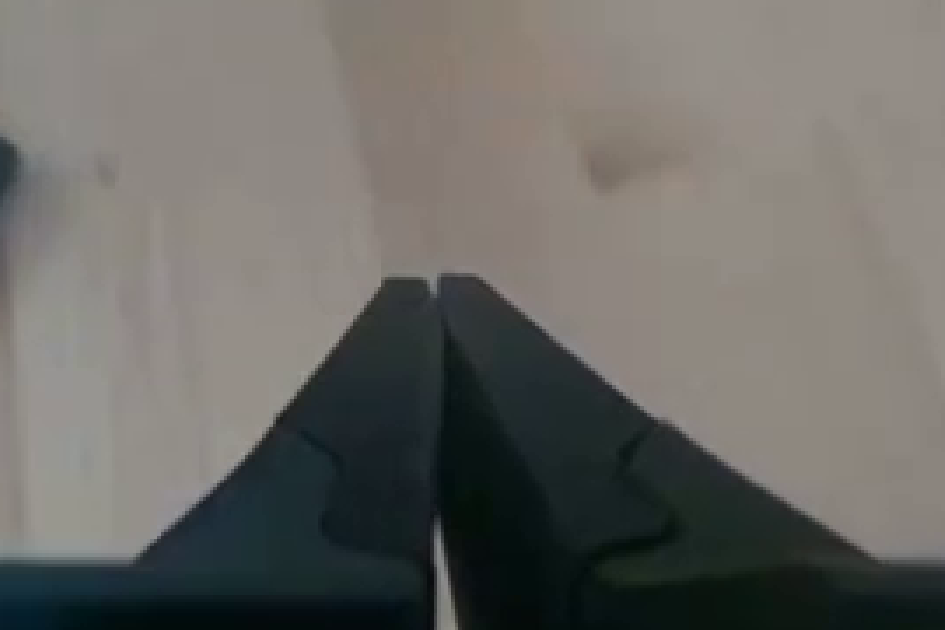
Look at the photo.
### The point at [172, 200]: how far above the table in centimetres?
About 0.0cm.

